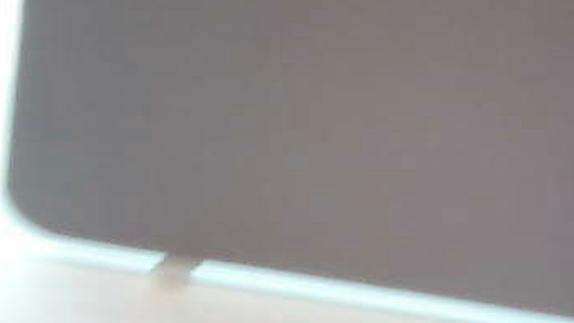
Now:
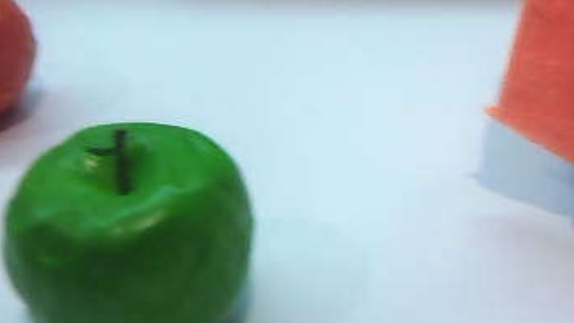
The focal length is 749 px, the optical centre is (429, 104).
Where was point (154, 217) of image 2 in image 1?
out of view
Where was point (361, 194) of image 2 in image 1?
out of view
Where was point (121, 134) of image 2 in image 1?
out of view
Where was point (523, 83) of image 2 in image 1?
out of view
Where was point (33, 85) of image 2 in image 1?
out of view
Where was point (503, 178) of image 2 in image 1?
out of view
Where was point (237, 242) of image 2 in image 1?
out of view
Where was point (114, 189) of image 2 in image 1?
out of view
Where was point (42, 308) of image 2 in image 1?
out of view
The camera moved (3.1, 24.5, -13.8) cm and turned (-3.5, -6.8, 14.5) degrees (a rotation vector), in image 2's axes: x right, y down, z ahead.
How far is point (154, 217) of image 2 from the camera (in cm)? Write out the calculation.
Same point in image 1: out of view, so can't triangulate
Depth: about 22.8 cm
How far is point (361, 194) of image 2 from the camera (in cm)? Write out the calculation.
Same point in image 1: out of view, so can't triangulate
Depth: about 35.4 cm
